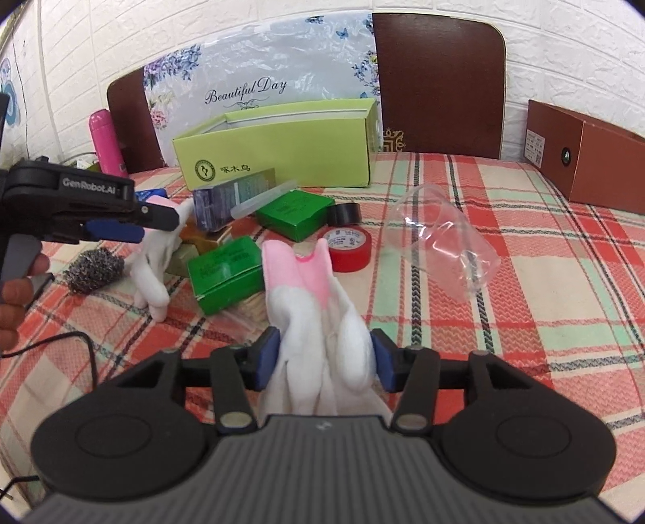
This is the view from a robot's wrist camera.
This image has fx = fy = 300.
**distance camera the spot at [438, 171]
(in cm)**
Approximately 38.2 centimeters.

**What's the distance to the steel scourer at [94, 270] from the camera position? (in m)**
Roughly 0.247 meters.

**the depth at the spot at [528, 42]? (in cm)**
Estimated at 31.1 centimeters.

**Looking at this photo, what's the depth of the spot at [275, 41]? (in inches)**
Depth: 16.0 inches.

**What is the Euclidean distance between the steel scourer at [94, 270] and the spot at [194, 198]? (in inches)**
Somewhere around 5.6 inches.

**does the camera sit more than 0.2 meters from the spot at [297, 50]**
Yes

